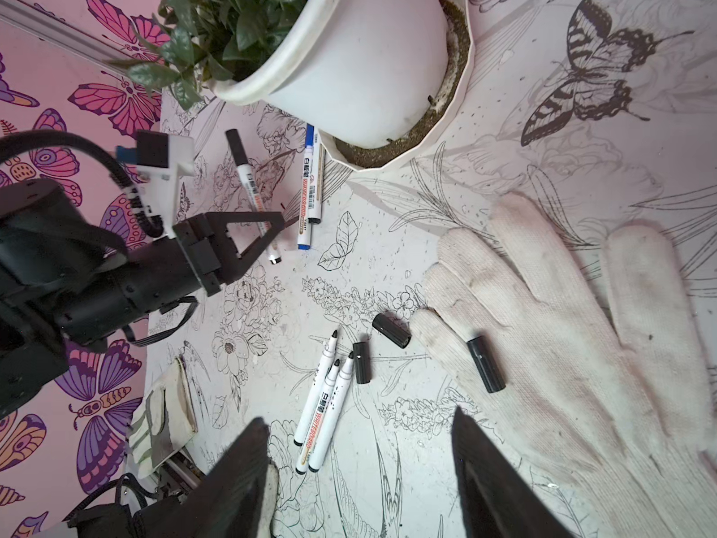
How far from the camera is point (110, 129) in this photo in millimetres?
645

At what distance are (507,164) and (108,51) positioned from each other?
2.689 ft

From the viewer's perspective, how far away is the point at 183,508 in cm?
6.4

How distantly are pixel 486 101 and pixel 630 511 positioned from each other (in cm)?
25.9

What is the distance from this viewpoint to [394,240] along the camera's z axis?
276 mm

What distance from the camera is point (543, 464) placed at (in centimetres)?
19.7

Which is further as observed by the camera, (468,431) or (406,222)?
(406,222)

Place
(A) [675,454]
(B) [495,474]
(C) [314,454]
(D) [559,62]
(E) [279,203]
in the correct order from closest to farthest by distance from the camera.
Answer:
1. (B) [495,474]
2. (A) [675,454]
3. (D) [559,62]
4. (C) [314,454]
5. (E) [279,203]

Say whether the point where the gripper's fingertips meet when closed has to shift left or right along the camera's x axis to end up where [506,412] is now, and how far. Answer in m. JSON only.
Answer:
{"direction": "right", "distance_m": 0.102}

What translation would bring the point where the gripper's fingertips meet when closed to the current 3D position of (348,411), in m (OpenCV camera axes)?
(-0.009, 0.082, 0.203)

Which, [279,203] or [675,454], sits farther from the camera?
[279,203]

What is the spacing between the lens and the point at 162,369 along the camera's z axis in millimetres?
578

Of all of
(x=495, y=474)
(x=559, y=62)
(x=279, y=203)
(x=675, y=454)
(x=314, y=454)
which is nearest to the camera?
(x=495, y=474)

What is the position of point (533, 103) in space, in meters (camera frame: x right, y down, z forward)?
(0.123, -0.109, 0.211)

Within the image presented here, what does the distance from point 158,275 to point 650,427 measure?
35.6 cm

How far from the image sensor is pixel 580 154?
0.193 metres

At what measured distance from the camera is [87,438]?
2.055 feet

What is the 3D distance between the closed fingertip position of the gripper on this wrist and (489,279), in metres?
0.159

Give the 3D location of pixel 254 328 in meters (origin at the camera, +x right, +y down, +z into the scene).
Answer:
(-0.138, 0.074, 0.403)

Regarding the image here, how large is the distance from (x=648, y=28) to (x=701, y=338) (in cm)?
16.7

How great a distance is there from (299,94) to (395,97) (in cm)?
7.5

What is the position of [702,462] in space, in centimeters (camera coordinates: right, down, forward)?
(17.3, 9.1, 15.5)

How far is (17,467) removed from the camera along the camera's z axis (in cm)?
55.1

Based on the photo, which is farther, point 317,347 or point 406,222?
point 317,347

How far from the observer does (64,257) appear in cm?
21.8

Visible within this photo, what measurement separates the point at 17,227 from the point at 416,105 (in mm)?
290

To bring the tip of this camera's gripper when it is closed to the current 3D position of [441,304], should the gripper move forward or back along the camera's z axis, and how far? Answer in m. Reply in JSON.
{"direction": "forward", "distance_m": 0.144}
